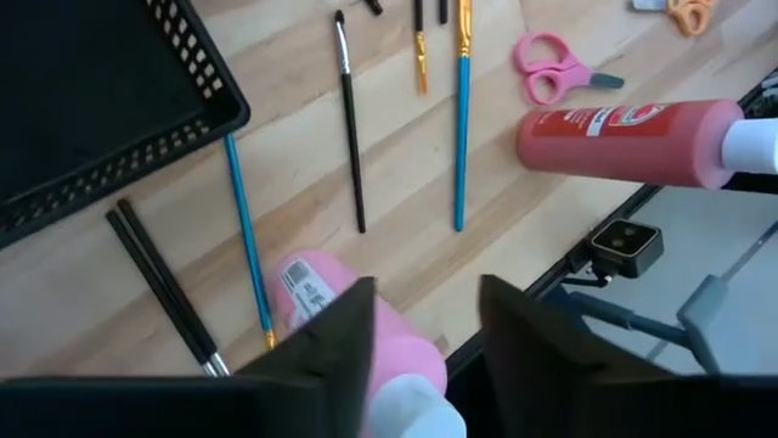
[INFO] tool-frame up/down offset to the white cap seen at 749,147: Up: 2.4 cm.
[INFO] fingertip offset to the pink bottle seen at 682,144: Right: 14.6 cm, then up: 2.3 cm, then forward: 11.7 cm.
[INFO] side offset the white cap seen at 749,147: Right: 16.8 cm.
[INFO] camera range to the white cap seen at 749,147: 19.4 cm.
